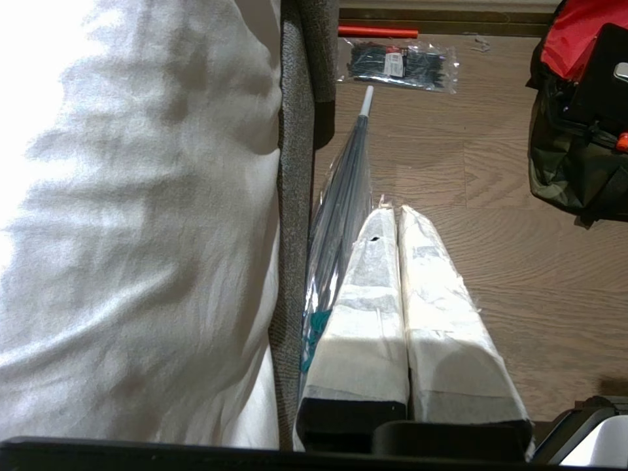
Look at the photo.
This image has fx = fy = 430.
| depth to the bag near (x=590, y=182) | 631 mm |
| farther object (point (x=627, y=121) | point (x=152, y=141)) | point (x=627, y=121) |
| point (x=190, y=222) depth estimate | 205 mm |
